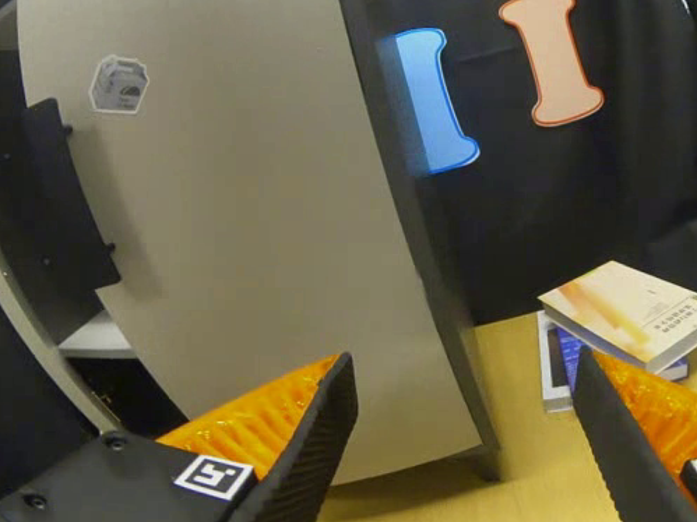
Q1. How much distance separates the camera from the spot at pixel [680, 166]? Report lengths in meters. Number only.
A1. 0.708

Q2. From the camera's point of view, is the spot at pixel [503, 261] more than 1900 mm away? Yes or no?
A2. No

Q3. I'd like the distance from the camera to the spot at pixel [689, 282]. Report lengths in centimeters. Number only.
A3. 76.8

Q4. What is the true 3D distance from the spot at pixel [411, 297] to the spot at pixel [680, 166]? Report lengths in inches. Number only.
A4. 30.3

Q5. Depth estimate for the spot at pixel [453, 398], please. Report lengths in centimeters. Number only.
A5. 37.1

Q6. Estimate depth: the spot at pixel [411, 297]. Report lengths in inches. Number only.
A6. 13.0

